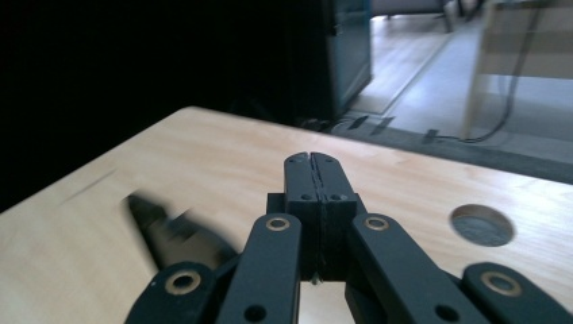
larger camera distance the spot at pixel column 311, row 297 or the spot at pixel column 546, row 123: The spot at pixel column 546, row 123
the spot at pixel column 504, row 111 observed depth: 148 cm
depth reading for the spot at pixel column 223, row 285: 6 cm
the spot at pixel column 280, row 228 z-depth: 7 cm
real distance the spot at pixel column 57, row 226 to the spot at pixel column 546, row 123: 180 cm
